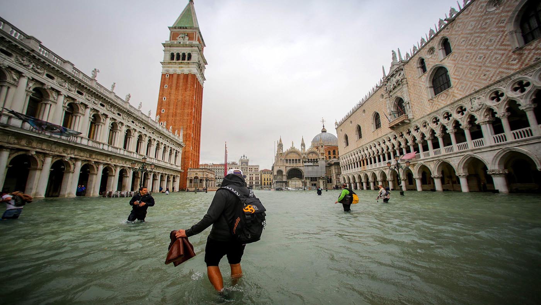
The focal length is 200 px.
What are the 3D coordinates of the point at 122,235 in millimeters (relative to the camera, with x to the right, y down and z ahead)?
(-3620, 2030, 4973)

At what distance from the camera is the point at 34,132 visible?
13508 mm

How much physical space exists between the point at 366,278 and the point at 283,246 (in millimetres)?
1810

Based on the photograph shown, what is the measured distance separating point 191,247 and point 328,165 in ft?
184

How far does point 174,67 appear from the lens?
4731cm

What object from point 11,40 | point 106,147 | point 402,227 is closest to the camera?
point 402,227

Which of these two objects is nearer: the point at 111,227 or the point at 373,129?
the point at 111,227

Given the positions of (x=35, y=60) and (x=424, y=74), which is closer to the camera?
(x=35, y=60)

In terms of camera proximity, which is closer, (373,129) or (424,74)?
(424,74)

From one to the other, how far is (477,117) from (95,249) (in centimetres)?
2309

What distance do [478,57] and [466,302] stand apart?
70.0ft

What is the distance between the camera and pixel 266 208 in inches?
456

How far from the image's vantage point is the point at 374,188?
33.2m

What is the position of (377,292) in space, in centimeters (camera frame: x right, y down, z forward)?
(124, 161, 234)

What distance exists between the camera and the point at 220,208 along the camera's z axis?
8.47 ft

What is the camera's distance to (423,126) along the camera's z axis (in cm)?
2122

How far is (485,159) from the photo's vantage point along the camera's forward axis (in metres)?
15.3

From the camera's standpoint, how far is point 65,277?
274cm

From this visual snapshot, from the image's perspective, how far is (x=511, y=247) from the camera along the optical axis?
3.51 meters

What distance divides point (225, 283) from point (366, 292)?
173cm

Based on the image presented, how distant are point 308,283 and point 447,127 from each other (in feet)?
72.8

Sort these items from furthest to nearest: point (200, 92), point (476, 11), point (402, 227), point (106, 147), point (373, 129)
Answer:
point (200, 92) > point (373, 129) > point (106, 147) > point (476, 11) > point (402, 227)

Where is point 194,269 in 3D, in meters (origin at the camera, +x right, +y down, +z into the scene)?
(-1.19, 1.82, 3.15)
